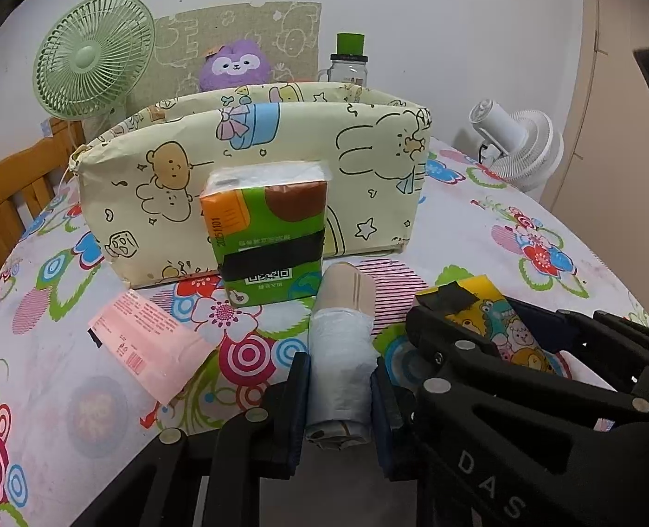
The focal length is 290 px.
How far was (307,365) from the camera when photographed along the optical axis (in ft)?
0.345

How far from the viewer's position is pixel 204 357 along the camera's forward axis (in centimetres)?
11.9

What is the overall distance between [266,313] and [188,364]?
5.1cm

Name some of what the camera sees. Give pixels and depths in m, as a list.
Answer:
- cream fabric bin [294,133]: 0.120 m
- pale blue roll [340,372]: 0.099 m
- pink packet [148,345]: 0.117 m
- green tissue pack [266,238]: 0.122 m

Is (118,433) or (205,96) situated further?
(205,96)

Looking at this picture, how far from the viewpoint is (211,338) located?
0.445 feet

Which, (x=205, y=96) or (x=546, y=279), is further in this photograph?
(x=205, y=96)

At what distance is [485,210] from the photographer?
0.822 ft

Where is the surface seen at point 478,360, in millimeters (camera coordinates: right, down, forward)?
(44, 27, 70)

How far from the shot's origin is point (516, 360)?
0.320 feet

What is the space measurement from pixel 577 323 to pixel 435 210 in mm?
169

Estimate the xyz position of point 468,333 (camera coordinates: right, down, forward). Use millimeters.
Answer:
(52, 24, 91)

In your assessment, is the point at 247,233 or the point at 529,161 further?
the point at 529,161

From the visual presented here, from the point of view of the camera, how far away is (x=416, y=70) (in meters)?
0.597

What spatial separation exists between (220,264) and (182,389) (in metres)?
0.060

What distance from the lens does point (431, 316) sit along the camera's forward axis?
111 mm

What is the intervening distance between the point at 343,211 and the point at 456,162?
0.295 meters

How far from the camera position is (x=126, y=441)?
88 millimetres
